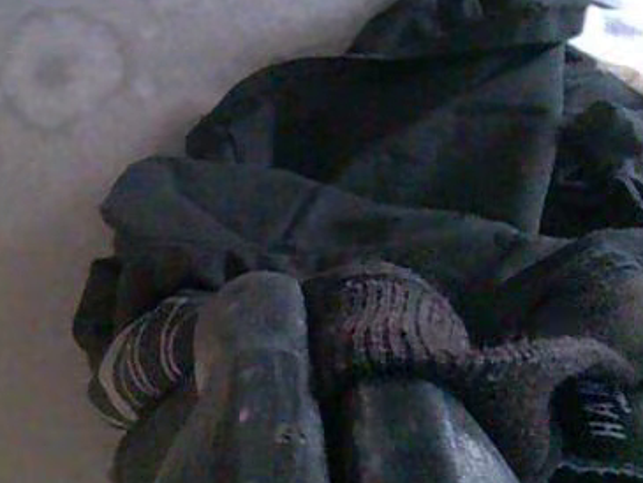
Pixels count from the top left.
Give me the range from the camera to the grey cushion @ 13,92. (in mm) A rough figure will do. Reply in plain English.
=> It's 444 mm away.
Give me the range from the camera to the spot at pixel 559,36. (in mm) A rough figure will do. Reply in plain English.
=> It's 420 mm away.
Give me the range from the camera to the spot at pixel 504,356. (in mm) A rough figure will do. Reply in plain English.
=> It's 78 mm away.
Give me the range from the camera to the spot at pixel 122,249. (in mm) A rough figure will do. Reply in plain English.
=> It's 327 mm away.
Give me the range from the camera to the spot at pixel 316,286. (in mm) A rough figure will do. Reply in plain English.
=> It's 84 mm away.
